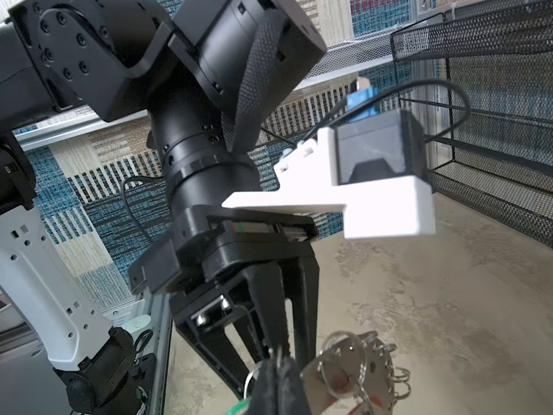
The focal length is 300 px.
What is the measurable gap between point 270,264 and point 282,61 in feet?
0.323

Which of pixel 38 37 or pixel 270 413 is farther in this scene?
pixel 38 37

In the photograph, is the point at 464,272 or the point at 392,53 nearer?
the point at 464,272

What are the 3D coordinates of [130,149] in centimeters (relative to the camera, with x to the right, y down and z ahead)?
(-31.0, -11.6, 63.6)

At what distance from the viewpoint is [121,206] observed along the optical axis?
673 millimetres

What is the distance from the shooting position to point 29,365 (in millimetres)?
628

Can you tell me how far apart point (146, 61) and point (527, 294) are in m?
0.581

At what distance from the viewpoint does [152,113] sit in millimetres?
196

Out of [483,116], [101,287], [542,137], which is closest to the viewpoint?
[542,137]

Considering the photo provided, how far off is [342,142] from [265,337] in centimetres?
8.9

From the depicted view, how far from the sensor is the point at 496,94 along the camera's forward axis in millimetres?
572

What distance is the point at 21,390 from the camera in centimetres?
57.2

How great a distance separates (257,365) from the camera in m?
0.159

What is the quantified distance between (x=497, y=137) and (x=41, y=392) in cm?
98.8

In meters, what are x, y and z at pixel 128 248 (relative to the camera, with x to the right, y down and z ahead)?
(-0.351, 0.090, 0.708)

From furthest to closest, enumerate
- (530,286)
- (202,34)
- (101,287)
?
(101,287)
(530,286)
(202,34)

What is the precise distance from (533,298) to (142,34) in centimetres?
58.9

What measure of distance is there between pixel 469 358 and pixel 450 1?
0.617 meters

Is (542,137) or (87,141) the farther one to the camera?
(87,141)

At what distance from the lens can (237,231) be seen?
14.0 centimetres

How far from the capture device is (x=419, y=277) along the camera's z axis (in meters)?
0.547

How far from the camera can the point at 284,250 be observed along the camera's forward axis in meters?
0.155

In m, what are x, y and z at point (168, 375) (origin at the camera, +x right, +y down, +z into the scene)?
(-0.186, 0.271, 0.516)
